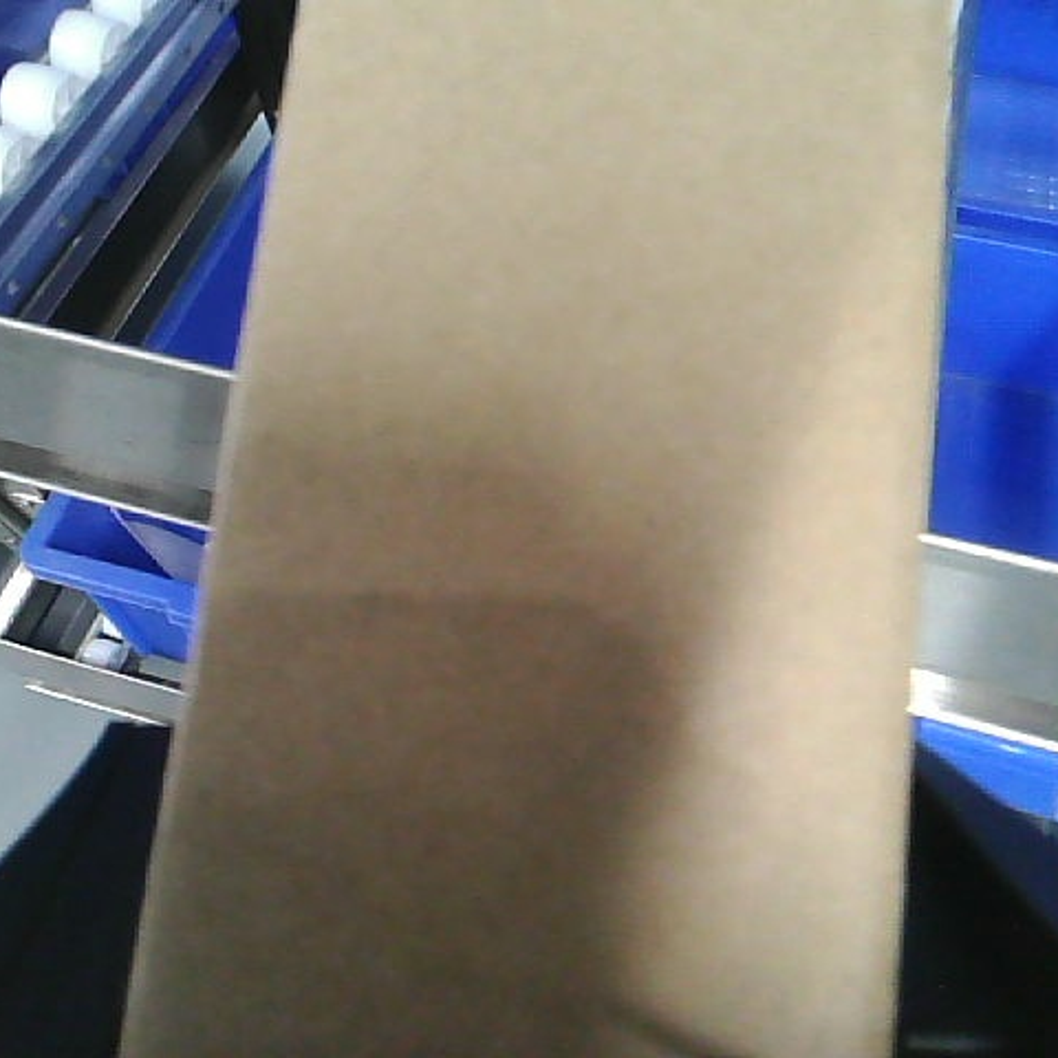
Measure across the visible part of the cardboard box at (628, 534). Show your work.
Physical span ≈ 5.0 cm
Edge pixels: (216, 508), (915, 553)
Apparent span = √((915 - 216)² + (553 - 508)²) = 700 px
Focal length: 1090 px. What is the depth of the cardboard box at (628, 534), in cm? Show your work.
Distance = focal length × physical span / apparent span = 1090 × 5.0 / 700 = 7.8 cm
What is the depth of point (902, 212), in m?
0.081
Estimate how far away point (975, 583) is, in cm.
28.4
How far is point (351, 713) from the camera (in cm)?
7.7
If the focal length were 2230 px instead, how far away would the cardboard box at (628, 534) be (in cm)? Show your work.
Distance = focal length × physical span / apparent span = 2230 × 5.0 / 700 = 15.9 cm
